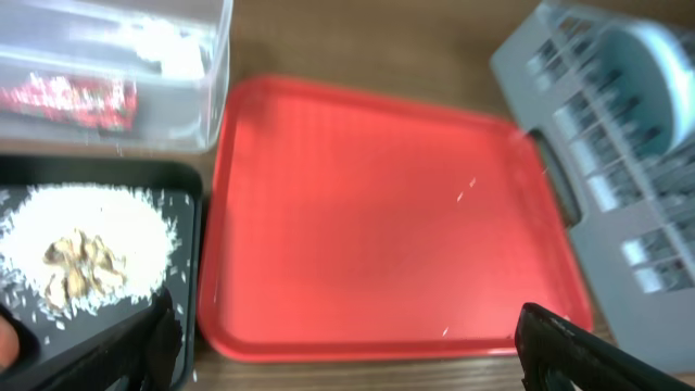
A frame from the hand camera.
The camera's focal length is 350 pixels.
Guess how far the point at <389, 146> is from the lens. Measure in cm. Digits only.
42.7

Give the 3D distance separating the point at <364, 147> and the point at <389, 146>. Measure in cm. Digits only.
3.3

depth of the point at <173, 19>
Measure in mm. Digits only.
410

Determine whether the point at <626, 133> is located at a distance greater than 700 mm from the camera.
no

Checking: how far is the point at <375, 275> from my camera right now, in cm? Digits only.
34.6

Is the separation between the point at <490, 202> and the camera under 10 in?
no

